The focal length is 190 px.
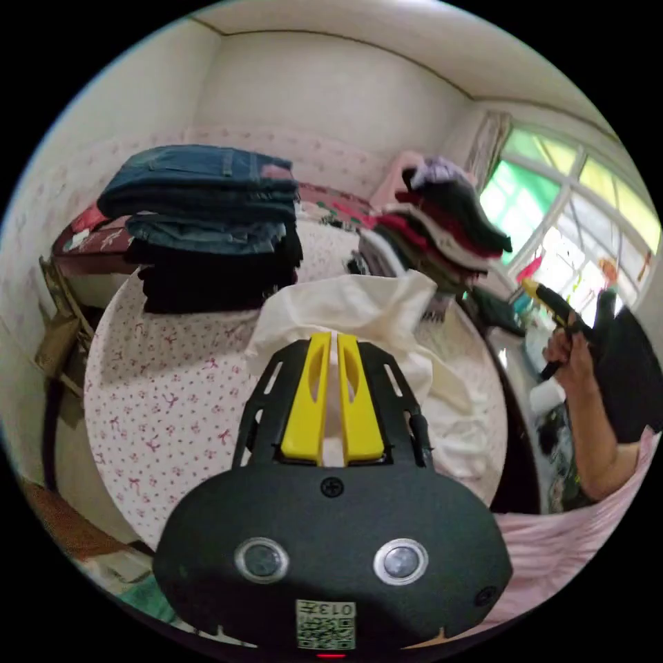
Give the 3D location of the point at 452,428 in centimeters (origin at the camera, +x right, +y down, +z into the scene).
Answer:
(28.4, 21.8, 38.5)

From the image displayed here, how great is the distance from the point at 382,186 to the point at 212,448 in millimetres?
2809

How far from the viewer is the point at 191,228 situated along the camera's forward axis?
24.8 centimetres

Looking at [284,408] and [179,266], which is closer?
[284,408]

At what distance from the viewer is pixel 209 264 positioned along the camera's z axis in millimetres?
305

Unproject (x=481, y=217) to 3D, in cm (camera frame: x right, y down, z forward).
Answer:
(35.8, -29.3, 33.7)

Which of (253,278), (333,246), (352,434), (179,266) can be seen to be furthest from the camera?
(333,246)

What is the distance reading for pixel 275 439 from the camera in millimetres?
63

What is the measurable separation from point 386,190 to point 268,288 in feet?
7.615

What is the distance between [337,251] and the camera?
74.4cm

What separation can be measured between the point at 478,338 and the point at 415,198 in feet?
2.039

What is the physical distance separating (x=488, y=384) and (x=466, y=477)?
0.373m

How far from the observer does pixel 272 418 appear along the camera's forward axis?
0.231 ft

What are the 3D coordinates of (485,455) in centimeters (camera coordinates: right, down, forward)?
(40.2, 31.4, 36.5)

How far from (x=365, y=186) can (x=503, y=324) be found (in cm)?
243.0

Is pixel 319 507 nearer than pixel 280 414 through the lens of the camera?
Yes

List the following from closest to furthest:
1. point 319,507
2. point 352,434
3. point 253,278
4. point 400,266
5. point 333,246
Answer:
point 319,507, point 352,434, point 253,278, point 400,266, point 333,246

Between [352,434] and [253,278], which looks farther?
[253,278]

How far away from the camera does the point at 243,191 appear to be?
230 millimetres

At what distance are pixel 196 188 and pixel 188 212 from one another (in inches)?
1.57

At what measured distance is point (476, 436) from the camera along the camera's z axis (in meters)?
0.392

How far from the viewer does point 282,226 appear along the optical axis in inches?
13.58

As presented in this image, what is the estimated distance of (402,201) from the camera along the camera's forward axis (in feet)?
1.604
